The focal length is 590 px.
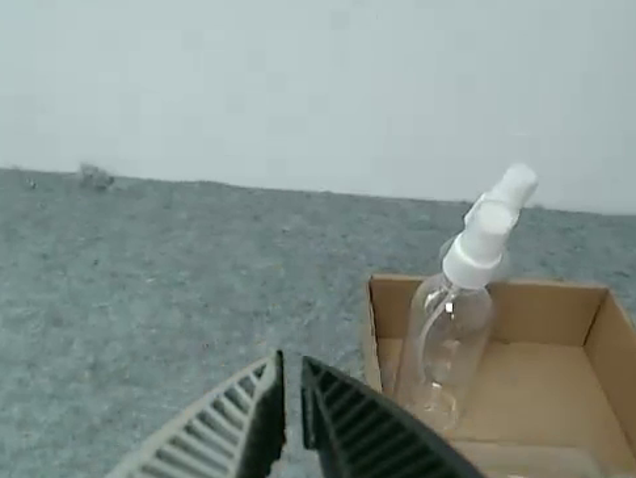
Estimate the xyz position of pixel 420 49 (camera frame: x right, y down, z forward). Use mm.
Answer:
(94, -174, 550)

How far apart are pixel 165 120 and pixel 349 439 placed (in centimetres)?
54.0

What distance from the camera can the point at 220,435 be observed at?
10.0 cm

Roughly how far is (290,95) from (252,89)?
3.6 cm

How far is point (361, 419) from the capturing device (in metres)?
0.108

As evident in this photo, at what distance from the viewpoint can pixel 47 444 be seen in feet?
1.202

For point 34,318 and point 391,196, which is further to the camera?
point 391,196

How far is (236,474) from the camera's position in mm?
91

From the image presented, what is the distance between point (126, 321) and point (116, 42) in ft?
0.876

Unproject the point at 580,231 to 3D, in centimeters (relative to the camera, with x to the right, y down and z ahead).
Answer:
(27.7, -0.8, 61.4)

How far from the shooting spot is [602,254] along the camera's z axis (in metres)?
0.587

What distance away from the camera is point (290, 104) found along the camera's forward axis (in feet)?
1.903

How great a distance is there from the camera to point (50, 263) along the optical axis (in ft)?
1.669

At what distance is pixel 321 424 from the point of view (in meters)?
0.113

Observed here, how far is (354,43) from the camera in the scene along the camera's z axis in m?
0.550

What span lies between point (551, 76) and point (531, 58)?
28 millimetres

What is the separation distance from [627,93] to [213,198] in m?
0.412

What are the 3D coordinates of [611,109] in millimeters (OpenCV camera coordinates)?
(286, -126, 570)

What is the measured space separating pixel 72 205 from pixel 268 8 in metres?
0.258
